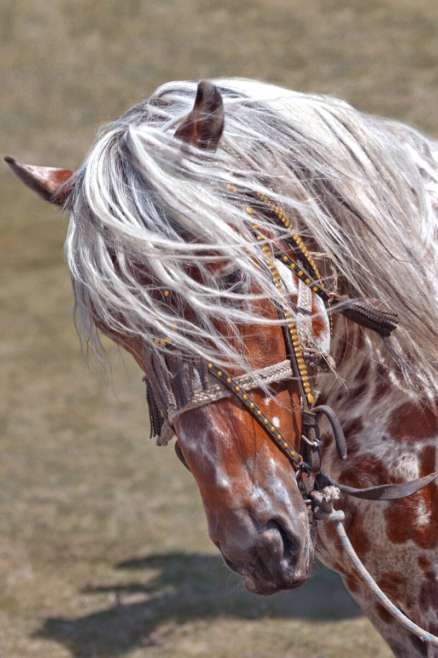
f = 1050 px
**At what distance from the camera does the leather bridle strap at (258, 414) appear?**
The depth is 1.22 meters.

